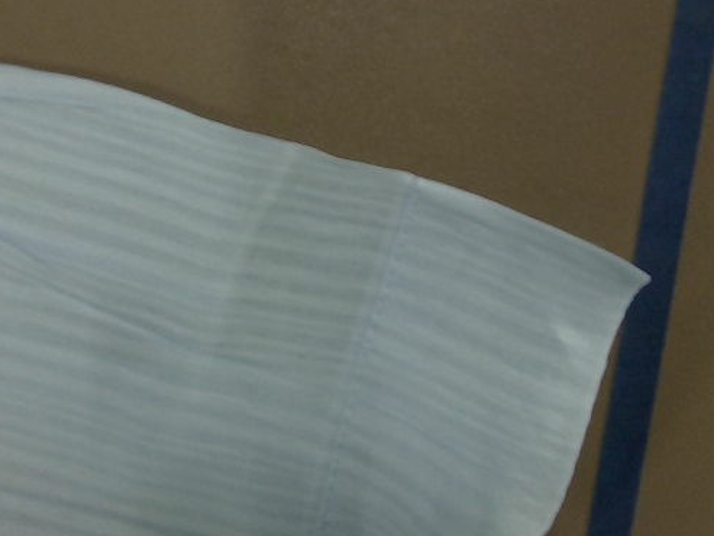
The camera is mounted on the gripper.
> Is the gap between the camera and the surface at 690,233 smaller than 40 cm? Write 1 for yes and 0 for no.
1
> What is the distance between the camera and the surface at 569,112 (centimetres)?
14.7 cm
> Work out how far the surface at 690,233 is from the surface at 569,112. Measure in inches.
1.5 in
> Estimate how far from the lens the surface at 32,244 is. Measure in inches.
5.7 in
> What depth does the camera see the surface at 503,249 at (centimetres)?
14.9 cm
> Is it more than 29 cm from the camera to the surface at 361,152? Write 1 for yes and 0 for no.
0
